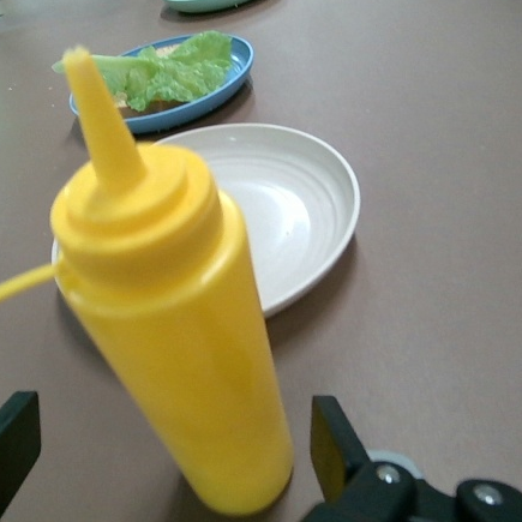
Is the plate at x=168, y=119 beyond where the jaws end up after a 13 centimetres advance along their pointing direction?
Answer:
yes
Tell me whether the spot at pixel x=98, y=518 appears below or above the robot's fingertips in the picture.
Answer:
The spot at pixel x=98, y=518 appears below the robot's fingertips in the picture.
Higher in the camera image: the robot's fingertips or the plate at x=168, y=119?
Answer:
The plate at x=168, y=119 is higher in the camera image.
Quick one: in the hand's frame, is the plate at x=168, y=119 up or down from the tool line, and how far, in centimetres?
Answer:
It's 13.5 centimetres up.
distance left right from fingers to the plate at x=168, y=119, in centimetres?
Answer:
2.5 centimetres to the left, roughly.
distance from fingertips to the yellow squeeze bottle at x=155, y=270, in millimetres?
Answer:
90 millimetres, roughly.
